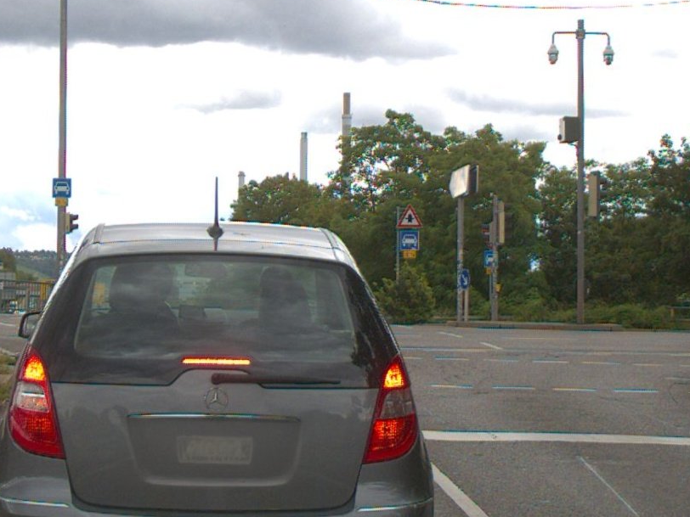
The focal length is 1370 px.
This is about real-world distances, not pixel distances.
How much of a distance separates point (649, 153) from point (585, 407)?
39.9m

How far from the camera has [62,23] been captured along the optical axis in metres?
45.7

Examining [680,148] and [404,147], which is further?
[404,147]

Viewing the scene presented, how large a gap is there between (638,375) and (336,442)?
43.9 ft

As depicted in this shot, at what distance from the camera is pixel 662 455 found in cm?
1053

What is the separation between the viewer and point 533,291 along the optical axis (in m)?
51.0

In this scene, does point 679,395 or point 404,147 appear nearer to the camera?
point 679,395

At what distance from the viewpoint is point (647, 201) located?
2380 inches

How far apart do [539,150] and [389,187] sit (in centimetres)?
685

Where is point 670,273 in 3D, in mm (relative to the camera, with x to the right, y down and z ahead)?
(11738, 530, 50789)

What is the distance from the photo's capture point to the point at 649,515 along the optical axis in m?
8.05

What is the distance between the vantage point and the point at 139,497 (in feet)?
16.2

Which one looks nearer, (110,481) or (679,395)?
(110,481)

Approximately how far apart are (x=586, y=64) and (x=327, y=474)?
26.0m

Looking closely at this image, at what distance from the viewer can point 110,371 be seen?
16.6 ft

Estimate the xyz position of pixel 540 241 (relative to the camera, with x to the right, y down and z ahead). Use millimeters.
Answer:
(7690, -646, 54919)

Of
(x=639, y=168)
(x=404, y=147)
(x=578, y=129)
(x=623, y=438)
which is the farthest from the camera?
(x=404, y=147)

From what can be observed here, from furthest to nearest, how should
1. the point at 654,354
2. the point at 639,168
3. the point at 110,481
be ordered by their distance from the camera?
the point at 639,168
the point at 654,354
the point at 110,481

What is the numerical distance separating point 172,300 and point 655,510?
333cm

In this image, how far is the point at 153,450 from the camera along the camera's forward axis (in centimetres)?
500

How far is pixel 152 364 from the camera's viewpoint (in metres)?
5.05

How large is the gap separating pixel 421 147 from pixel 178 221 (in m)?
66.9

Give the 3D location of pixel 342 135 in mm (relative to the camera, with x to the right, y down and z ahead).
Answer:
(-130, -6583, 76872)
